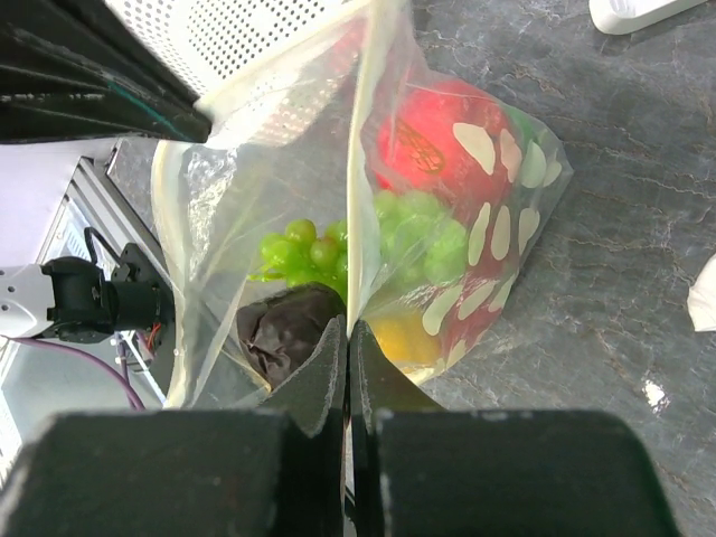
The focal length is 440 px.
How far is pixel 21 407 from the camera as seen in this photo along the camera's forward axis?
0.76 metres

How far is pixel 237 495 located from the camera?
0.03 meters

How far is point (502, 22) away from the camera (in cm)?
35.6

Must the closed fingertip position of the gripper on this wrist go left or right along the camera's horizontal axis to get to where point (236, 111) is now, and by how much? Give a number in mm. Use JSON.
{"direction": "left", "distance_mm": 45}

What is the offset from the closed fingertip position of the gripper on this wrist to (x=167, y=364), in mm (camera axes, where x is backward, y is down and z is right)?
(-403, 99, -237)

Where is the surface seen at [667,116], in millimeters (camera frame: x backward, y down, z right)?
(-294, -104, 212)

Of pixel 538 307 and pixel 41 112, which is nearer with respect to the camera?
pixel 41 112

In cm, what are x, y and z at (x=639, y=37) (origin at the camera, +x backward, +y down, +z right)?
(-30.5, -16.4, 20.0)

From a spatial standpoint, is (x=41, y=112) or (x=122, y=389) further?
(x=122, y=389)

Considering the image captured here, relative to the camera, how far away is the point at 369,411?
75 millimetres

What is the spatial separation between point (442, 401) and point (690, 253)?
0.21 metres

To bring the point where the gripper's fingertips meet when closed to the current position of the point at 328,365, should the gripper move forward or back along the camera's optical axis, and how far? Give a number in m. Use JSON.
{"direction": "back", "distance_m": 0.047}

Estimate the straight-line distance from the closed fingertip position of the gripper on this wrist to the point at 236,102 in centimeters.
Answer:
9.7

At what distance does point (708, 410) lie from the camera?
275 millimetres

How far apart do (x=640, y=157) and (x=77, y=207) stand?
0.76 metres

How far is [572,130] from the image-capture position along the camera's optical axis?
325mm

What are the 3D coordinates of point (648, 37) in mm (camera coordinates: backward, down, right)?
(-302, -162, 204)

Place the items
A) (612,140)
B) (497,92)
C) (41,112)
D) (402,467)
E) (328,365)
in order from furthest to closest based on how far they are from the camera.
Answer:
(497,92), (612,140), (41,112), (328,365), (402,467)

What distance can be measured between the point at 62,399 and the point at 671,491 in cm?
79.1

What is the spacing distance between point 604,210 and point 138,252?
1.822ft

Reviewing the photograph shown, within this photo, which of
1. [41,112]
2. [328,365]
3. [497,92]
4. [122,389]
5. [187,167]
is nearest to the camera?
[328,365]

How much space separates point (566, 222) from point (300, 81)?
24.5 cm

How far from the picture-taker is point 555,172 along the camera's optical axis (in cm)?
32.2

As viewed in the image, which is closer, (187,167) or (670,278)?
(187,167)

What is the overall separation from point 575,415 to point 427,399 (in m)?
0.05

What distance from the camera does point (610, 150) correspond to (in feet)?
1.02

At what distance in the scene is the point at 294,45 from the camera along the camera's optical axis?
0.457 ft
